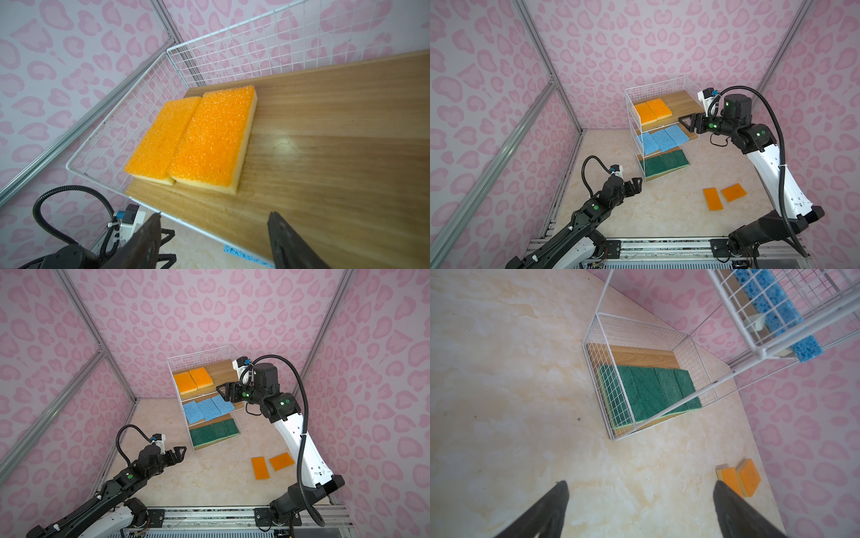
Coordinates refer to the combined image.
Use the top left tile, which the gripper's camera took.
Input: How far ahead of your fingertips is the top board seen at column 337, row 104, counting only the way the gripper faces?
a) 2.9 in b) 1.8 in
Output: a)
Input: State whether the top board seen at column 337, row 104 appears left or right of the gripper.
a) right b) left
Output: a)
